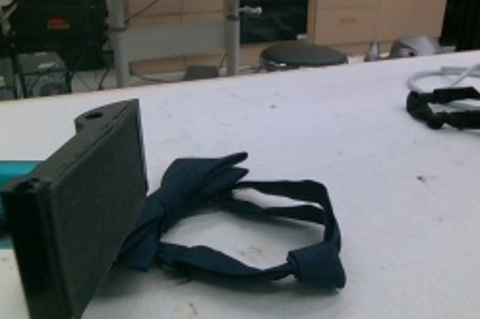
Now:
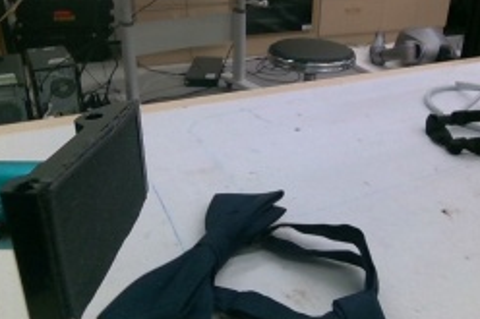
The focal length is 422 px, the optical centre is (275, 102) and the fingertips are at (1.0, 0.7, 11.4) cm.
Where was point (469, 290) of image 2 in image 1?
[440, 249]
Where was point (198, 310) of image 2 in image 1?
[137, 256]
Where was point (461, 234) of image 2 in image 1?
[436, 198]
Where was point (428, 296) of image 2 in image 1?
[395, 254]
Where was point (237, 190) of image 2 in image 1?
[199, 156]
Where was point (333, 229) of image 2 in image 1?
[296, 185]
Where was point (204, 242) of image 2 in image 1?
[154, 196]
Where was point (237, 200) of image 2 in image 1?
[197, 163]
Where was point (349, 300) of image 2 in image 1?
[305, 251]
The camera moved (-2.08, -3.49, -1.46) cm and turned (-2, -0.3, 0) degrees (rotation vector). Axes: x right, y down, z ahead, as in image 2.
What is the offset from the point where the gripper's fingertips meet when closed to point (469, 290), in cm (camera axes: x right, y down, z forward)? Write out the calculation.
In image 1: (440, 249)
Lens distortion: small
Without the rotation = (440, 249) rotated by (2, 0.3, 0) degrees = (441, 233)
Parallax in y = 233 - 290 = -57 px
Pixels from centre = 233 - 102 = 131 px
Depth = (focal length × move down - pixels from centre × move ahead) / parallax = (422 × (-3.49) - 131 × (-1.46)) / (-57) = (-1472.78 - (-191.26)) / (-57) = -1281.52 / (-57) = 22.5 cm
Right of the camera ≈ 10.5 cm
Down from the camera ≈ 10.2 cm
From the fingertips = (right, down, depth) - fingertips = (10.5, 10.2, 22.5) - (1.0, 0.7, 11.4) = (9.5, 9.5, 11.1) cm
Is that point where the fingertips would close? no
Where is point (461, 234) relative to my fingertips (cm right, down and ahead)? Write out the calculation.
In image 1: (436, 198)
Lens distortion: small
Without the rotation = (436, 198) rotated by (2, 0.3, 0) degrees = (437, 183)
Parallax in y = 183 - 234 = -51 px
Pixels from centre = 183 - 102 = 81 px
Depth = (focal length × move down - pixels from centre × move ahead) / parallax = (422 × (-3.49) - 81 × (-1.46)) / (-51) = (-1472.78 - (-118.26)) / (-51) = -1354.52 / (-51) = 26.6 cm
Right of the camera ≈ 11.8 cm
Down from the camera ≈ 8.4 cm
From the fingertips = (right, down, depth) - fingertips = (11.8, 8.4, 26.6) - (1.0, 0.7, 11.4) = (10.8, 7.7, 15.2) cm
Is that point where the fingertips would close? no
